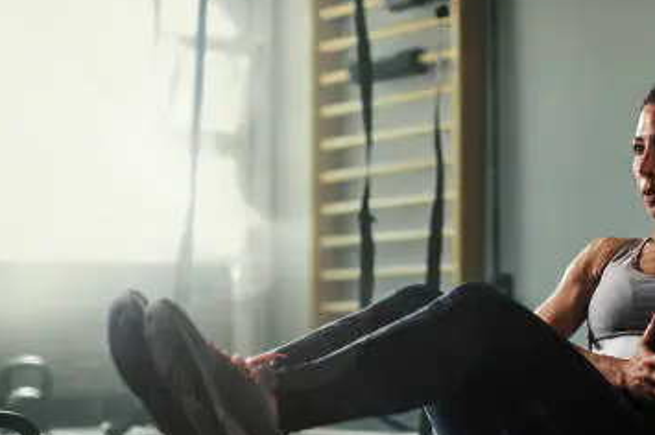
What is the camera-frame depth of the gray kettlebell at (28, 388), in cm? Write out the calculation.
Edge pixels: (41, 356), (41, 431)
Actual size across the view ~ 30.9 cm
Size in the image = 431 - 356 = 75 px
Focal length ~ 1240 px
Distance from the camera = focal length * actual size / size in the image = 1240 * 30.9 / 75 = 510.9 cm
